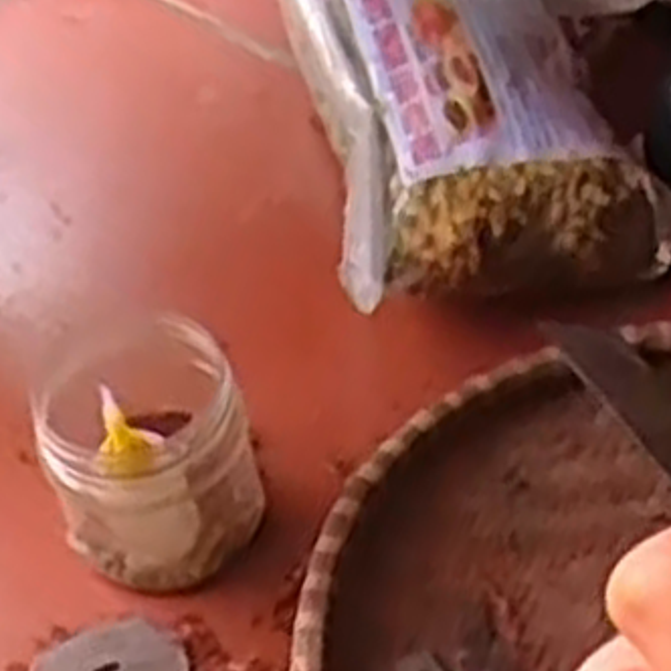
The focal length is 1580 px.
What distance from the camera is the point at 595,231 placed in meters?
0.670

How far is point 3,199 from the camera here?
77.0 cm

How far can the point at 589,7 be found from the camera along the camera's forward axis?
0.822 metres

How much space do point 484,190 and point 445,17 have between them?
4.34 inches

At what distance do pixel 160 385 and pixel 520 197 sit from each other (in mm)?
168

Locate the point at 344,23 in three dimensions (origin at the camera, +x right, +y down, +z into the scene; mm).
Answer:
(5, -148, 754)

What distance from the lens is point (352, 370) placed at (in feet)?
2.242

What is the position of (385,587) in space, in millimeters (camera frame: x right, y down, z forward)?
(19, 94, 590)

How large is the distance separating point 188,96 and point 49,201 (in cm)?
10.5

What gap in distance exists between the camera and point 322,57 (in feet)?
2.508

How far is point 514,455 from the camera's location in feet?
2.117

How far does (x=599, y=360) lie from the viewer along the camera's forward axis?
0.645 meters

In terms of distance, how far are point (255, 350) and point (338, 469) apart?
0.244ft

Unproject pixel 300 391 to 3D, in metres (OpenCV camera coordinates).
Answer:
(-0.015, 0.024, 0.677)

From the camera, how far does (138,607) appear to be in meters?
0.599

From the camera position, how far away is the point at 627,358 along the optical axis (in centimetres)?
64.5
